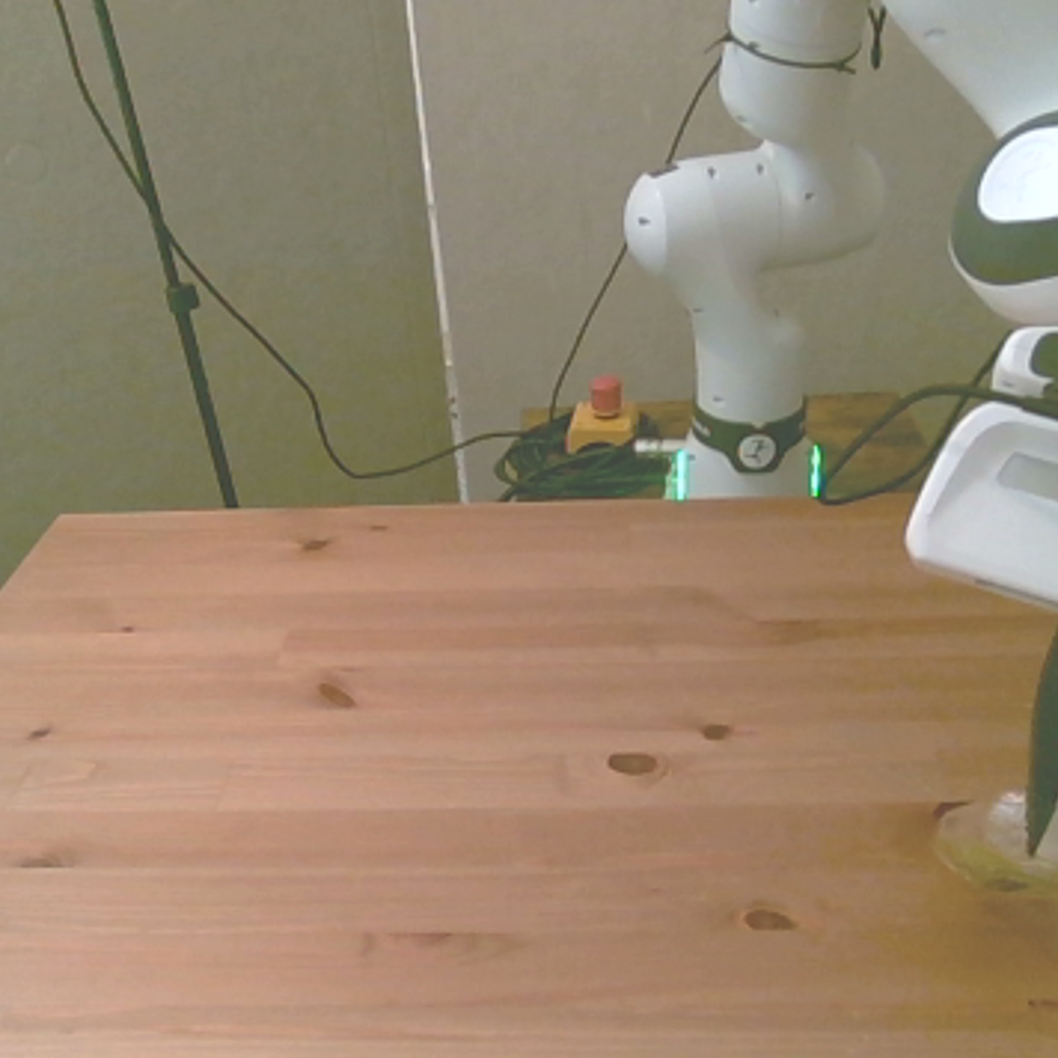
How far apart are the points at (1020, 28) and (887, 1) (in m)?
0.073
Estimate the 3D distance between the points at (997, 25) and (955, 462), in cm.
29.9
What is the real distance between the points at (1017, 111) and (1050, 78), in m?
0.022
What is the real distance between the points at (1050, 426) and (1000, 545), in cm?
5.2
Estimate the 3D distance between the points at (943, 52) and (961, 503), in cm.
31.5
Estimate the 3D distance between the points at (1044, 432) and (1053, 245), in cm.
8.4
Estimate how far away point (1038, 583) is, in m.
0.474
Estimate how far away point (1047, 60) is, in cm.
63.5
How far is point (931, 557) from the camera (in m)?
0.494
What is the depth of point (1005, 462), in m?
0.485
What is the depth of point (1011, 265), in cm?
51.1
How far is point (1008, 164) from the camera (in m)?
0.515
